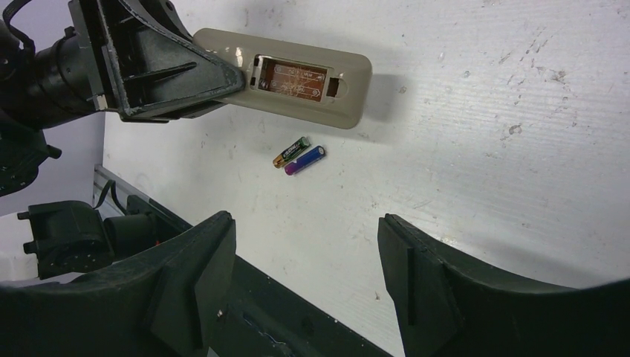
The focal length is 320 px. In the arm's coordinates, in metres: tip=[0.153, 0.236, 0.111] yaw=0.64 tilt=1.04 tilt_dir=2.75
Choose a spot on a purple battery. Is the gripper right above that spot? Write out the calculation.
Purple battery: at (316, 154)
Going straight down, the gripper lands at: (407, 199)
Error right in the picture: about -0.079 m
Error up in the picture: about 0.034 m
Picture right, in the arm's axes = (cos(yaw), sin(yaw)) = (cos(0.64), sin(0.64)) = (0.802, 0.597)
Picture up, in the arm's axes = (-sin(yaw), cos(yaw)) = (-0.597, 0.802)
Move = error right * picture right + error up * picture up = -0.079 * (0.802, 0.597) + 0.034 * (-0.597, 0.802) = (-0.084, -0.020) m
Target = tip + move = (0.153, 0.236) + (-0.084, -0.020) = (0.069, 0.216) m
Length of the move = sqrt((-0.084)^2 + (-0.020)^2) = 0.086 m
Lined up (within 0.02 m)? 0.086 >= 0.02, so no
